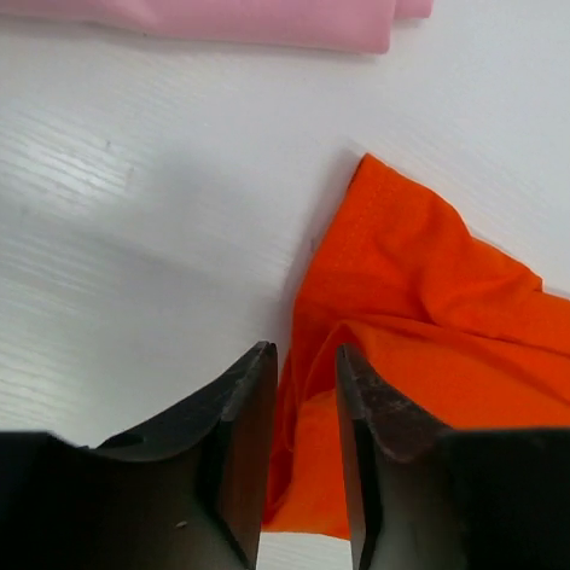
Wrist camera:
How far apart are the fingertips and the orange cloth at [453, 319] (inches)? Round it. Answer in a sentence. The orange cloth is located 4in from the end effector's fingertips.
